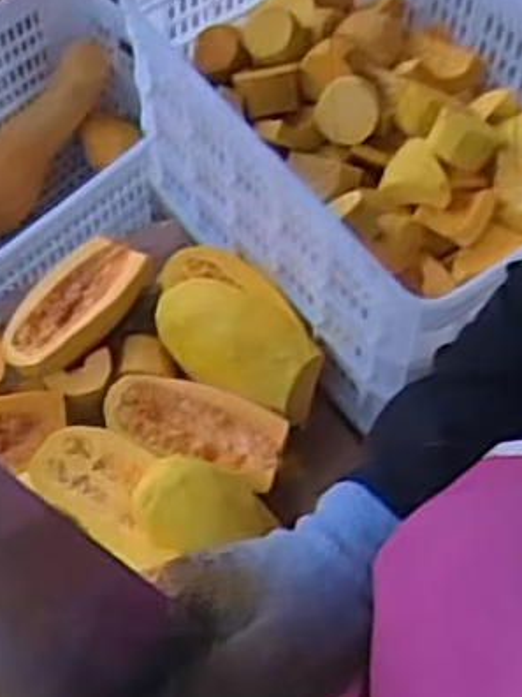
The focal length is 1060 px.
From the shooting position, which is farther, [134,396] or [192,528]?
[134,396]

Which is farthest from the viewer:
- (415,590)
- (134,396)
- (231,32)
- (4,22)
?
(4,22)

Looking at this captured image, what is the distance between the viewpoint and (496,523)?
14.06 inches

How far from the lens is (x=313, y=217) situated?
109.3 centimetres

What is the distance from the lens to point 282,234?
45.71 inches

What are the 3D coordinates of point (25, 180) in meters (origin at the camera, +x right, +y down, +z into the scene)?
(-0.398, -0.284, 1.775)

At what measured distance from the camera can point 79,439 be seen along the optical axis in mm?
1140

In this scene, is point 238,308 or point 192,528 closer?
point 192,528

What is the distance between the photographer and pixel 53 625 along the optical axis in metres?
0.375

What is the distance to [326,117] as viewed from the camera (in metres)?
1.233

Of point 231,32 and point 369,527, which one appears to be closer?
point 369,527

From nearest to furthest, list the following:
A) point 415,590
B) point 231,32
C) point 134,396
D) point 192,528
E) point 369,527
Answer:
point 415,590, point 369,527, point 192,528, point 134,396, point 231,32

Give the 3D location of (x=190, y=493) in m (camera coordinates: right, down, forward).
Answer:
(-0.072, 0.147, 1.075)

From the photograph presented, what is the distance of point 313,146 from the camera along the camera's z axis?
1228 millimetres

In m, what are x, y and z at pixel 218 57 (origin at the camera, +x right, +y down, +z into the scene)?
(-0.053, -0.360, 1.319)

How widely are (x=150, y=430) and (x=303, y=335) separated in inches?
7.90

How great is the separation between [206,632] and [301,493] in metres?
0.795

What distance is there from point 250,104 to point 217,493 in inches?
17.74

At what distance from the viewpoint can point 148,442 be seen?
1160 millimetres

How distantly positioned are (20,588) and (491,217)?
0.882m

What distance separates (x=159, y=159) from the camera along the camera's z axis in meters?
1.373

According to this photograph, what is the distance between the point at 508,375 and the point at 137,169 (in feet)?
3.584

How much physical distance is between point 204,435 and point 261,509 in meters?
0.119
